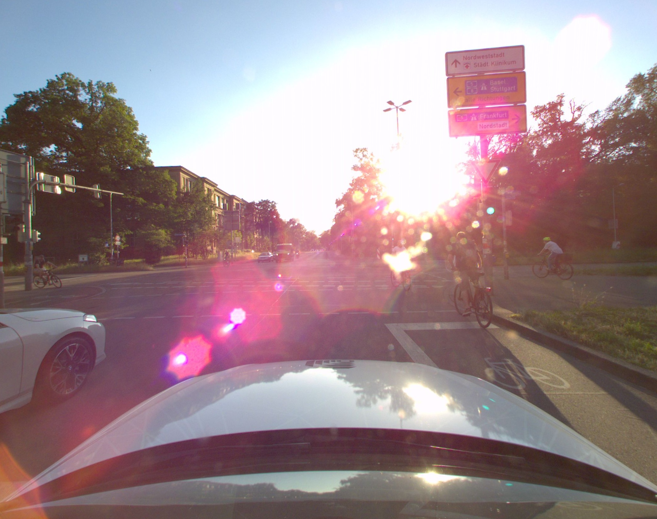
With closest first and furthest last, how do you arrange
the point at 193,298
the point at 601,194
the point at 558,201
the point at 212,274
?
the point at 193,298
the point at 212,274
the point at 558,201
the point at 601,194

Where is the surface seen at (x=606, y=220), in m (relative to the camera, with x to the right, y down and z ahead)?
(33.60, -4.70, 36.40)

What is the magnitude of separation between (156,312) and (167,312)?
1.18 feet

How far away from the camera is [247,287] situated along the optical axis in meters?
12.4

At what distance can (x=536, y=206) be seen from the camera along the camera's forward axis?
33726 mm

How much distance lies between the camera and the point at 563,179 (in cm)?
3515

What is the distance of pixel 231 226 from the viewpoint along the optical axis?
130ft

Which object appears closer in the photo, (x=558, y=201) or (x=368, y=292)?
(x=368, y=292)

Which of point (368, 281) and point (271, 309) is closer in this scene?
point (271, 309)

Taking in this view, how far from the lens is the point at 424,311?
23.1 feet

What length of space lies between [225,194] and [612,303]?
7665 cm

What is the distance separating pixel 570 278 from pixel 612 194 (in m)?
34.6

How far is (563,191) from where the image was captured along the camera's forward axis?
116ft

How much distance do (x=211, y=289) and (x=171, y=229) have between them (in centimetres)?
3529

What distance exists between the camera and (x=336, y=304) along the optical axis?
8.21 metres

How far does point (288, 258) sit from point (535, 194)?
29644mm

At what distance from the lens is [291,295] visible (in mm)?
9896

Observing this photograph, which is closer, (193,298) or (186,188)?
(193,298)

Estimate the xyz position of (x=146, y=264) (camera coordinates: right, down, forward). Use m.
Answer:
(-18.24, 0.50, 29.76)

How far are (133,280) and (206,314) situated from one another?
14.1 meters

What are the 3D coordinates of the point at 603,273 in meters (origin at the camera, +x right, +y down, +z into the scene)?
(11.46, 0.58, 12.64)

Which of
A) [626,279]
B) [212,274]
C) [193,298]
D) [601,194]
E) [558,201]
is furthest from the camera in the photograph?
[601,194]

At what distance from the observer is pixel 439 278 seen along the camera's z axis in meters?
13.7
